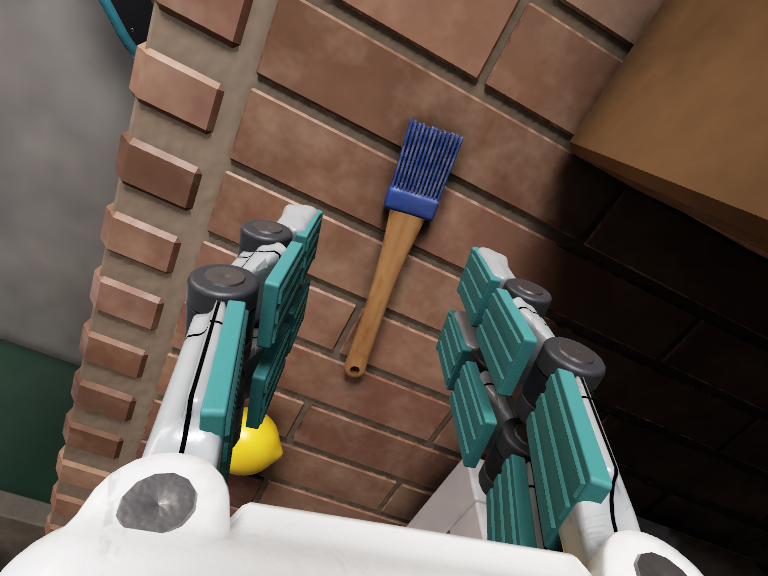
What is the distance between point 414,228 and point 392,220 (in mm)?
16

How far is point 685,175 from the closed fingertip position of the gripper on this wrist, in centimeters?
13.1

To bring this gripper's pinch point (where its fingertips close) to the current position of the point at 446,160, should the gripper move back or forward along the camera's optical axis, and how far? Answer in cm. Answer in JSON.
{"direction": "forward", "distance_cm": 12.7}

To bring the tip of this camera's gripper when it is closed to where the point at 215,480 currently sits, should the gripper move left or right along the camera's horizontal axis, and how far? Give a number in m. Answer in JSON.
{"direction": "left", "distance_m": 0.020}

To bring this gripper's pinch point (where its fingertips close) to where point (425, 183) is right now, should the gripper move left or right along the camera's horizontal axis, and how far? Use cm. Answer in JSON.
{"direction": "right", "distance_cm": 2.8}

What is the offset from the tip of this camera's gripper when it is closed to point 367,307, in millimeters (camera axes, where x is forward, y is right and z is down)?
(176, -13, 8)

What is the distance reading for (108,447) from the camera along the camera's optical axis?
0.408 m

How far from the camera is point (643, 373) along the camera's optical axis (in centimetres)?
36.3

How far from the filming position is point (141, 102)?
0.269 metres

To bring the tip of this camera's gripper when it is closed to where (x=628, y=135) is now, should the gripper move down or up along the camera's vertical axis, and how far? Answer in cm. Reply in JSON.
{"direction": "up", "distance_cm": 8.4}

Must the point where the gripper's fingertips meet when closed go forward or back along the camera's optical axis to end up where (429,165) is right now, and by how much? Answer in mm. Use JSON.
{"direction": "forward", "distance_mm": 125}

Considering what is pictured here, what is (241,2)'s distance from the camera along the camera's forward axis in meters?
0.242

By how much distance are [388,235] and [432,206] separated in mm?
37

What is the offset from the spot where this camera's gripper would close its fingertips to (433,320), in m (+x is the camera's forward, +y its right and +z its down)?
(0.191, 0.040, 0.019)

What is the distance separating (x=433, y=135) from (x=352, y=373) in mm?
198

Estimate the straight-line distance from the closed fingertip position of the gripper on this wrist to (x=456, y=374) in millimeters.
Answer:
36

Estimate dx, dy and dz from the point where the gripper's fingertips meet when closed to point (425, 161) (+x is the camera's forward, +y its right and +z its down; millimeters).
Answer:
(124, 27, -89)

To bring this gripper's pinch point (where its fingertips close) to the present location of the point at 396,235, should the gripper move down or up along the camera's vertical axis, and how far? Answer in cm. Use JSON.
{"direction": "up", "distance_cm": 4.4}

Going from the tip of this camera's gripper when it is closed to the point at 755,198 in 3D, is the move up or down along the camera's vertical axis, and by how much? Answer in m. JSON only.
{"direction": "up", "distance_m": 0.036}

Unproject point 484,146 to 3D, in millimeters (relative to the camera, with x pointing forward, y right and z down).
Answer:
(278, 66, -93)
